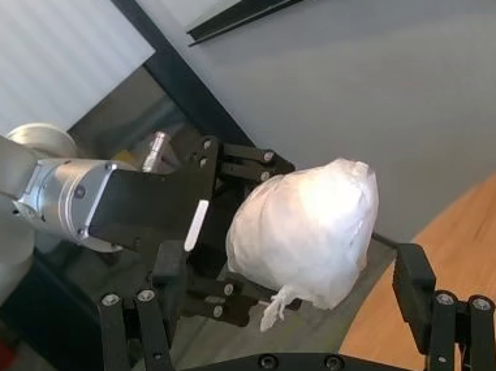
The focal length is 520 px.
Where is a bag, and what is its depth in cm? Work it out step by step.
Pixel: (307, 225)
Edge pixels: (286, 174), (330, 308)
Apparent size = √((330 - 286)² + (308 - 174)²) = 141 px
True size ≈ 4.7 cm
Distance from the camera = focal length · true size / apparent size = 520 · 4.7 / 141 = 17.3 cm
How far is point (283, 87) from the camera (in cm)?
157.2
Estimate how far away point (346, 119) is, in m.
1.343
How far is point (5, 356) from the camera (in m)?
3.455
